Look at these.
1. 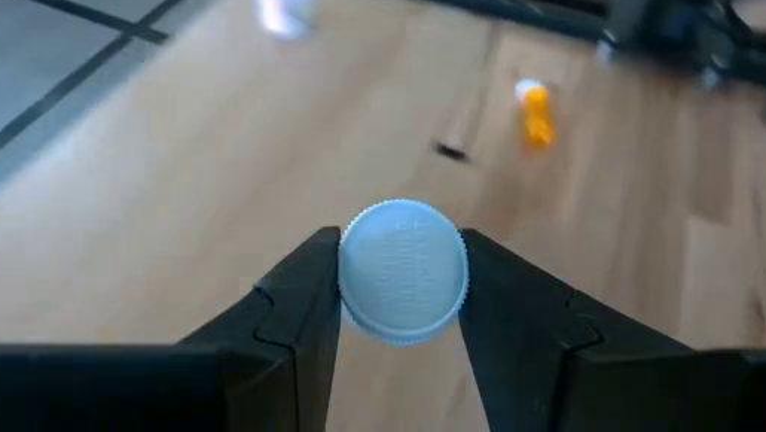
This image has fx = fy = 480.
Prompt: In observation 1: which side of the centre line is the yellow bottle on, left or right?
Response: right

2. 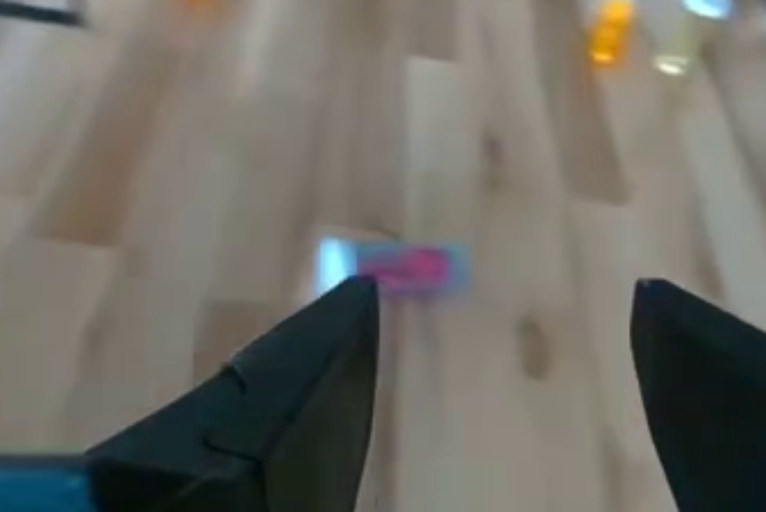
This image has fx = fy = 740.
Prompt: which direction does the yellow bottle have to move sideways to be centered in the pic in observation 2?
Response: left

